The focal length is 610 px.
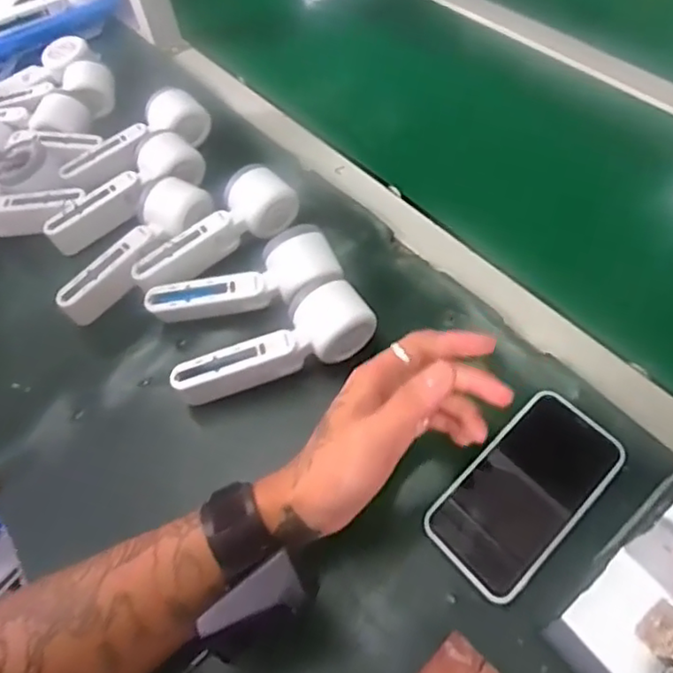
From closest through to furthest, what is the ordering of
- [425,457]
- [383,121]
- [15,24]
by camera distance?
[425,457] < [383,121] < [15,24]

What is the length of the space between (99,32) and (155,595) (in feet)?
2.477

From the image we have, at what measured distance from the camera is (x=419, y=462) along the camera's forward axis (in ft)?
1.611

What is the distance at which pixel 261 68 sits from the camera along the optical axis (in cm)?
73.5

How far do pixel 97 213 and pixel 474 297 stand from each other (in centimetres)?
37.8

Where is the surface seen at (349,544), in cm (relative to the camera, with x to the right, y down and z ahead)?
(1.0, 14.4, 46.3)

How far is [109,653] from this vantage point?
15.02 inches

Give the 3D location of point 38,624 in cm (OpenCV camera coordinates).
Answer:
(-17.3, 16.4, 38.3)

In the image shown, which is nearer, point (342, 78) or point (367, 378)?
point (367, 378)

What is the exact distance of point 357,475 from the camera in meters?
0.383

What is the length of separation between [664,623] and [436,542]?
0.484 feet

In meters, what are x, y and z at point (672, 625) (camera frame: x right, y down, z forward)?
(0.175, 0.147, 0.346)

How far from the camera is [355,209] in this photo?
59.8 cm

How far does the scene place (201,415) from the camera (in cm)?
53.5

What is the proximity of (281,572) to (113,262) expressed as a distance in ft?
1.055

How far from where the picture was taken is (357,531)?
0.468 metres

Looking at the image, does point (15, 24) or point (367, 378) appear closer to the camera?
point (367, 378)

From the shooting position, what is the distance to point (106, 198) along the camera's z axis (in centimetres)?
59.8

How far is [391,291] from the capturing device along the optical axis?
0.561m

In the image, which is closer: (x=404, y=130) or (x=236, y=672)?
(x=236, y=672)

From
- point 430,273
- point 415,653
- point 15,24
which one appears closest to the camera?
point 415,653

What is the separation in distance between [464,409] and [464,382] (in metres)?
0.022

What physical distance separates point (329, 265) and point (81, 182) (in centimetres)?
29.5
